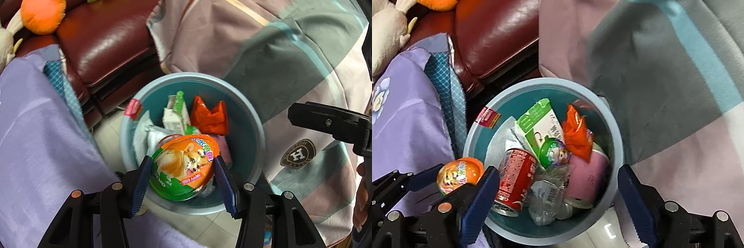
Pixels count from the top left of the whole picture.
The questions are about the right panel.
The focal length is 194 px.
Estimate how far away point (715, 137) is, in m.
0.083
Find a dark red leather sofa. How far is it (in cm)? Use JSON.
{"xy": [496, 20], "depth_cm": 42.5}
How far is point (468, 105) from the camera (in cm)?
52.3
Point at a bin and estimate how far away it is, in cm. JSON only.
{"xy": [612, 133], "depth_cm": 22.6}
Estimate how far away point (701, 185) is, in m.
0.097
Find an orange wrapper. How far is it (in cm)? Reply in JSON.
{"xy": [576, 133], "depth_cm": 27.6}
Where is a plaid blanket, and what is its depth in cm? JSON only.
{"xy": [688, 42], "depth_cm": 9.3}
